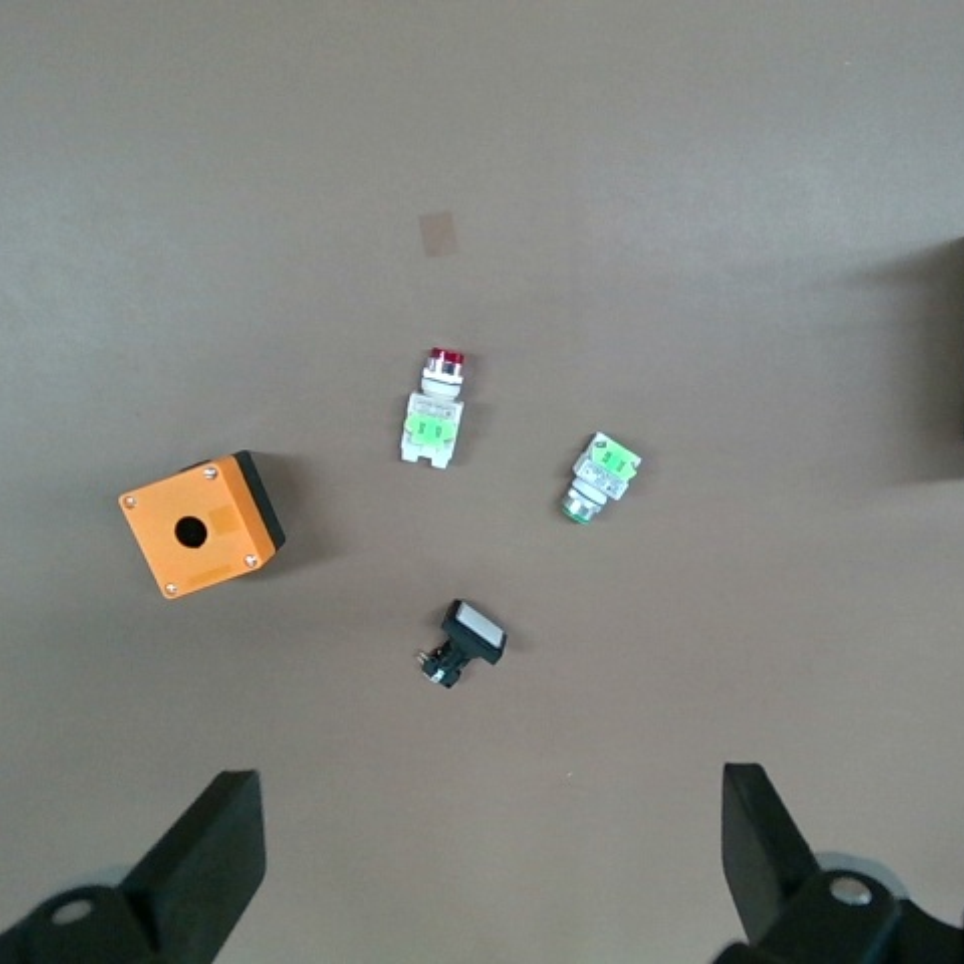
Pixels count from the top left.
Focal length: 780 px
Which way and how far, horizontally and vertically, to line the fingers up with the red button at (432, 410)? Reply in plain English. The gripper is lined up with the red button at (432, 410) once it moves 70 mm left and 84 mm up.
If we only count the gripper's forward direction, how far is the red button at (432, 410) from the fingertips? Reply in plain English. Along where the gripper points, the separation between its tips and the red button at (432, 410) is 390 mm.
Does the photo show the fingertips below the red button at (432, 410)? Yes.
